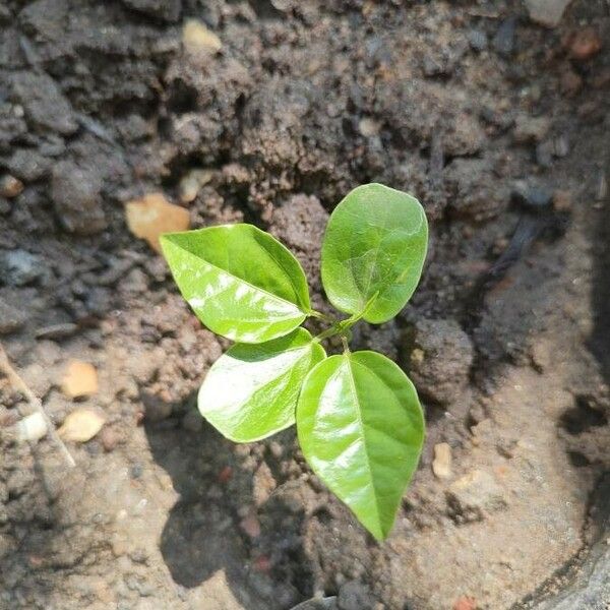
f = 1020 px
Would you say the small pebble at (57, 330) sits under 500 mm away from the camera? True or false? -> True
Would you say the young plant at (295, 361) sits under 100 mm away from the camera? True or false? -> False
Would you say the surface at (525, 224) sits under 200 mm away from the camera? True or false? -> False
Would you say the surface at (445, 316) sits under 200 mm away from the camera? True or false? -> False
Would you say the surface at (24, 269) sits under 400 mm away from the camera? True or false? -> True
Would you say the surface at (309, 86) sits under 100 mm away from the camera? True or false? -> False
